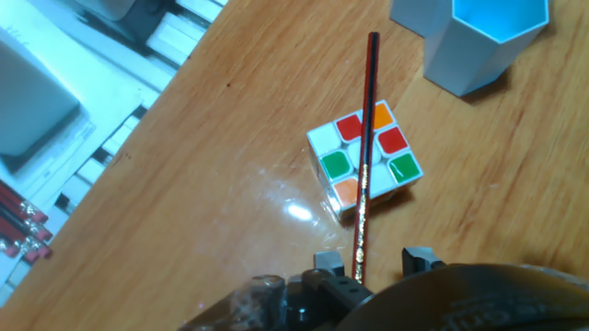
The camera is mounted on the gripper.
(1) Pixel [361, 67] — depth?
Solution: about 13.0 in
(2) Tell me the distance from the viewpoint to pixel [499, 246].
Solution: about 11.4 in
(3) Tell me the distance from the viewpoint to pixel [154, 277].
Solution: about 11.8 in
